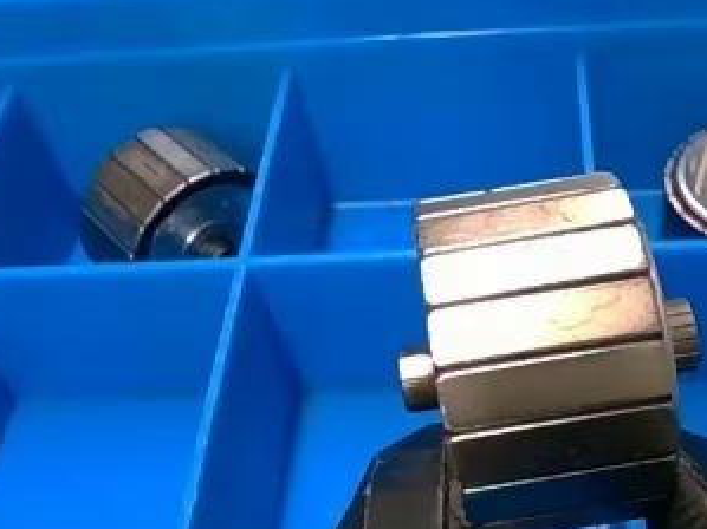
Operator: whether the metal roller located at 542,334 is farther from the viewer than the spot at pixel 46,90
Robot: no
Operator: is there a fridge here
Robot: no
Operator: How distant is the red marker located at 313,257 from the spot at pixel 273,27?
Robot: not in this picture
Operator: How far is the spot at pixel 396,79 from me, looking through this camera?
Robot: roughly 16.4 centimeters
